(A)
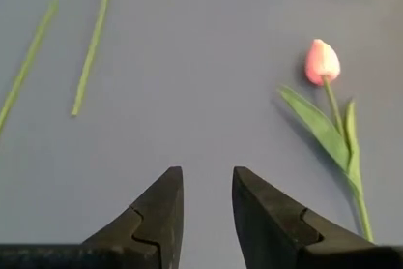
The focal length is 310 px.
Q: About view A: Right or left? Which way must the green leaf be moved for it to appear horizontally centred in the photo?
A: left
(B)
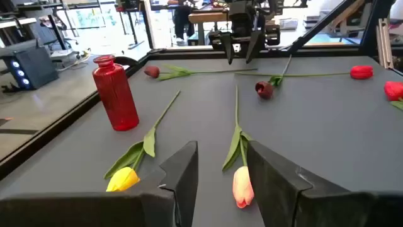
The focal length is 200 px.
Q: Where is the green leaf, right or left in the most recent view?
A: left
